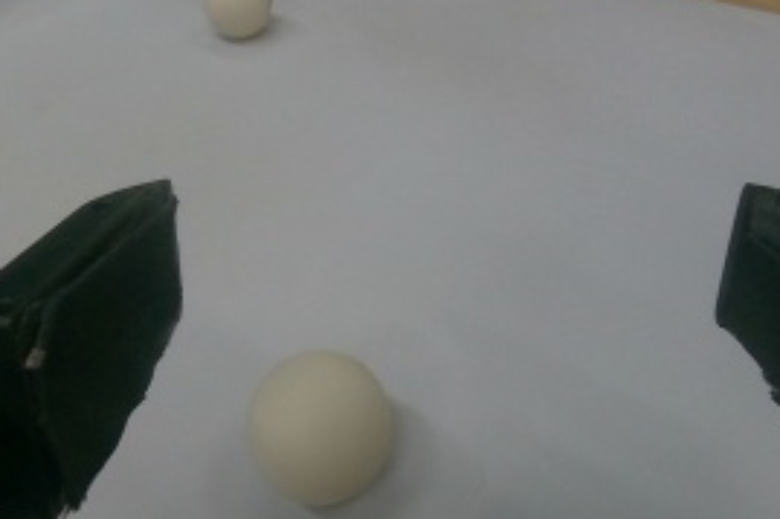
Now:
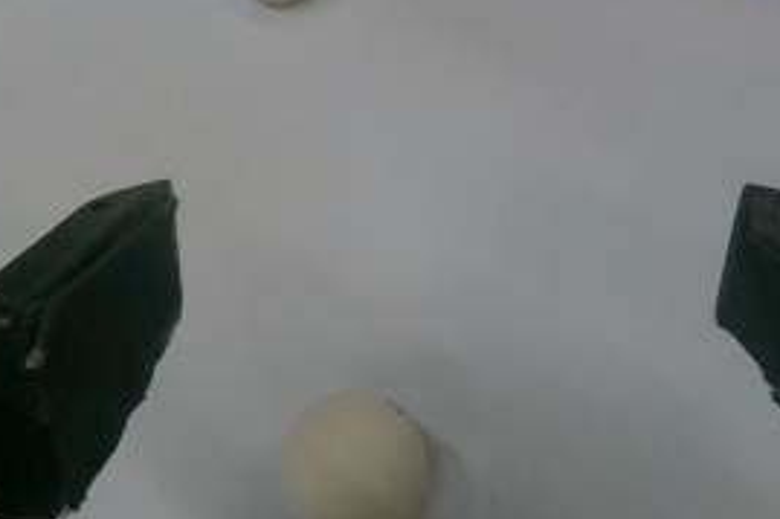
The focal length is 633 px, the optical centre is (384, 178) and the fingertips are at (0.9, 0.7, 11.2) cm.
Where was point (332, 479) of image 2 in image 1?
[298, 432]
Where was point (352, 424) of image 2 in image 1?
[317, 380]
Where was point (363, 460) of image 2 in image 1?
[328, 412]
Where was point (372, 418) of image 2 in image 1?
[337, 373]
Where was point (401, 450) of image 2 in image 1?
[366, 403]
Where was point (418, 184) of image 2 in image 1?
[383, 186]
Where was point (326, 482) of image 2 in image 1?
[292, 436]
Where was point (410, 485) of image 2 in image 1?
[375, 440]
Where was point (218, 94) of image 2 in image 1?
[184, 117]
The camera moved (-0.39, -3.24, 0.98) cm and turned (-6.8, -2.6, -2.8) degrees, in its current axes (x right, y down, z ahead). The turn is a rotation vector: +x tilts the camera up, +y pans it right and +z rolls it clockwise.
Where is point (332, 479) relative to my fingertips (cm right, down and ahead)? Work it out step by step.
In image 1: (298, 432)
Lens distortion: small
With the camera's turn undone = (298, 432) rotated by (6.8, 2.6, 2.8) degrees = (320, 344)
Disparity in y = 344 - 479 = -135 px
Pixels from centre = 344 - 178 = 166 px
Depth = (focal length * move down - pixels from centre * move ahead) / disparity = (633 * (-3.24) - 166 * 0.98) / (-135) = (-2050.92 - 162.68) / (-135) = -2213.6 / (-135) = 16.4 cm
Right of the camera = (x - centre x) * depth / focal length = (332 - 384) * 16.4 / 633 = -1.3 cm
Down from the camera = (y - centre y) * depth / focal length = (479 - 178) * 16.4 / 633 = 7.8 cm
Offset = (right, down, depth) - fingertips = (-1.3, 7.8, 16.4) - (0.9, 0.7, 11.2) = (-2.2, 7.1, 5.2) cm
Between the fingers? no
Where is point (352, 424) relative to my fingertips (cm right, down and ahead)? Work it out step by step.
In image 1: (317, 380)
Lens distortion: small
With the camera's turn undone = (317, 380) rotated by (6.8, 2.6, 2.8) degrees = (340, 297)
Disparity in y = 297 - 424 = -127 px
Pixels from centre = 297 - 178 = 119 px
Depth = (focal length * move down - pixels from centre * move ahead) / disparity = (633 * (-3.24) - 119 * 0.98) / (-127) = (-2050.92 - 116.62) / (-127) = -2167.54 / (-127) = 17.1 cm
Right of the camera = (x - centre x) * depth / focal length = (352 - 384) * 17.1 / 633 = -0.9 cm
Down from the camera = (y - centre y) * depth / focal length = (424 - 178) * 17.1 / 633 = 6.6 cm
Offset = (right, down, depth) - fingertips = (-0.9, 6.6, 17.1) - (0.9, 0.7, 11.2) = (-1.8, 5.9, 5.9) cm
Between the fingers? no
